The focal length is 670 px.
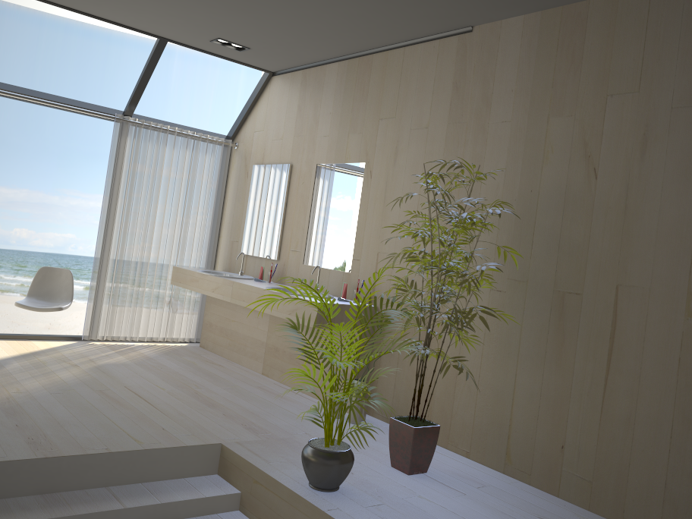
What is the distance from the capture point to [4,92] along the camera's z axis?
18.0ft

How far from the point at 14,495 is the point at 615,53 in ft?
12.3

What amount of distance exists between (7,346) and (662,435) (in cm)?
486

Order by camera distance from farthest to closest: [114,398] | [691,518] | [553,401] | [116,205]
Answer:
[116,205] > [114,398] > [553,401] > [691,518]

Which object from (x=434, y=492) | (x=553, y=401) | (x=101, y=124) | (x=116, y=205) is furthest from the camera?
(x=101, y=124)

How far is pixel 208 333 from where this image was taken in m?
6.63

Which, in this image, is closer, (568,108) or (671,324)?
(671,324)

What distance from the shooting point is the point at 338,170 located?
547 cm

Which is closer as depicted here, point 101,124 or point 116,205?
point 116,205

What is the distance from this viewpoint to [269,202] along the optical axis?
619 cm

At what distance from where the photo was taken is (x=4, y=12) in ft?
47.6

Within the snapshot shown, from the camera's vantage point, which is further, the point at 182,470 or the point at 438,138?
the point at 438,138

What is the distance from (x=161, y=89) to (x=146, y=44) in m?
1.12

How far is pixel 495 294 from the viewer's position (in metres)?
4.09

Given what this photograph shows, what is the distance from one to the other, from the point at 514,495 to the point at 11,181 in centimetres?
1434

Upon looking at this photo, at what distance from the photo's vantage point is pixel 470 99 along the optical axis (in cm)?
439

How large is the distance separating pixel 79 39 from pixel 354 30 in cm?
1262

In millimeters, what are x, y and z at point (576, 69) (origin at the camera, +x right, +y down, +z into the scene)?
(1316, -1086, 3778)

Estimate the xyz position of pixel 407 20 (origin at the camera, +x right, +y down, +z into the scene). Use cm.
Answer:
(42, -162, 449)

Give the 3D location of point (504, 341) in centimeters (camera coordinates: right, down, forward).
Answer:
(94, 48, 401)

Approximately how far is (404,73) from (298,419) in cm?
259

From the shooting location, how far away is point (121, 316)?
6297 millimetres

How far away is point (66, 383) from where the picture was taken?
15.2 ft
